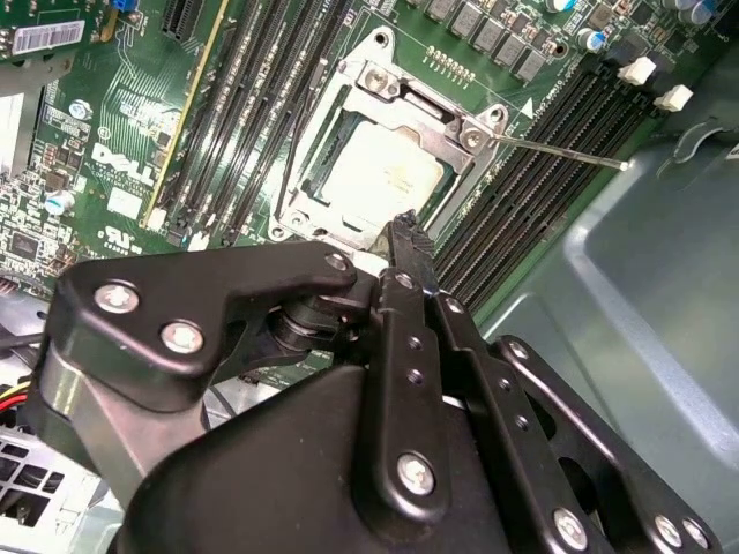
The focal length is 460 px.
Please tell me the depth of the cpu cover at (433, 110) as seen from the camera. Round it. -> About 18 cm.
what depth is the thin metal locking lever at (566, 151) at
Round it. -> Depth: 14 cm.
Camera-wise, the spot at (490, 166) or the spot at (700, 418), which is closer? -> That's the spot at (700, 418).
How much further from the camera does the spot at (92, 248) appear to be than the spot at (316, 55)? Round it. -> 4 cm, approximately.
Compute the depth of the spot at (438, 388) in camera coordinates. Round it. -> Roughly 8 cm.
